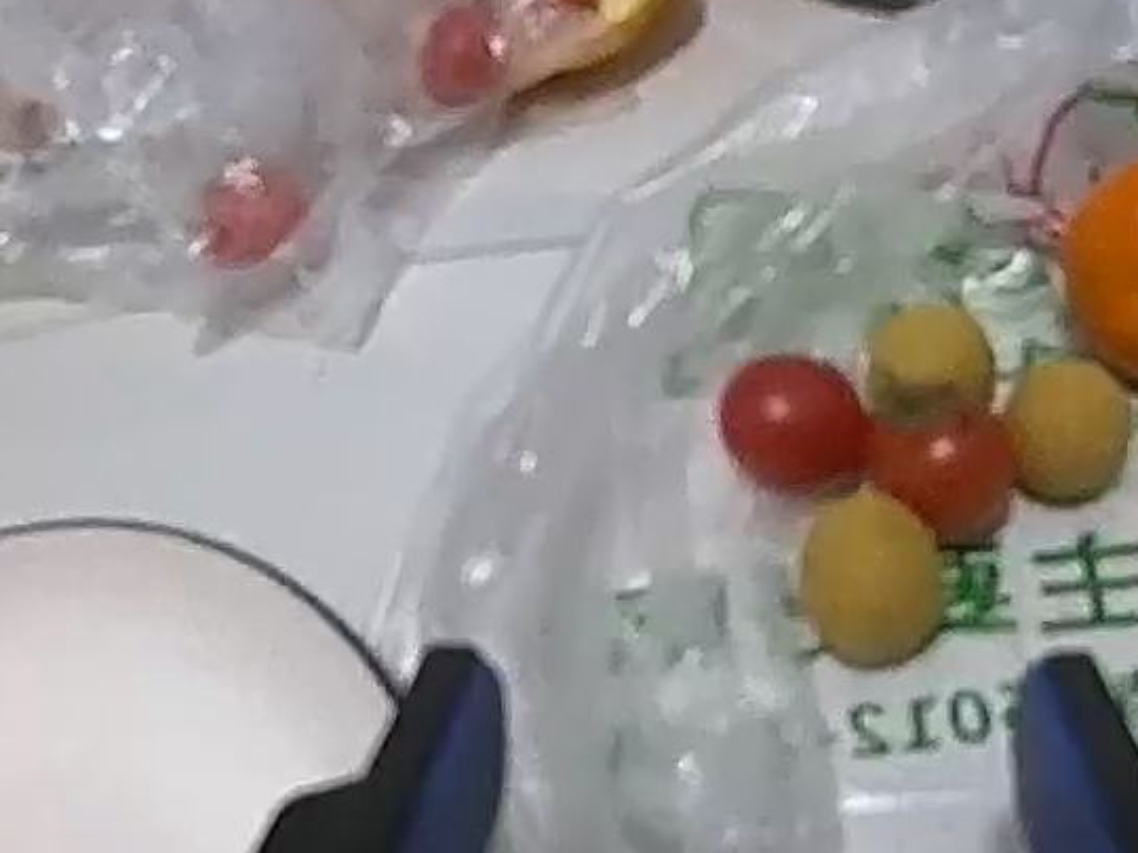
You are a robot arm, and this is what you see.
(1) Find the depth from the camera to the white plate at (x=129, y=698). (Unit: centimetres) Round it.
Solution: approximately 21 cm
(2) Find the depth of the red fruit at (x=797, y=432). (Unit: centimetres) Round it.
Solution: approximately 23 cm
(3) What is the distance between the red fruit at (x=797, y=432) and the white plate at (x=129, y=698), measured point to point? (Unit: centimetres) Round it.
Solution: approximately 13 cm
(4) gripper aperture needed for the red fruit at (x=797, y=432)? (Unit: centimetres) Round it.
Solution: approximately 3 cm
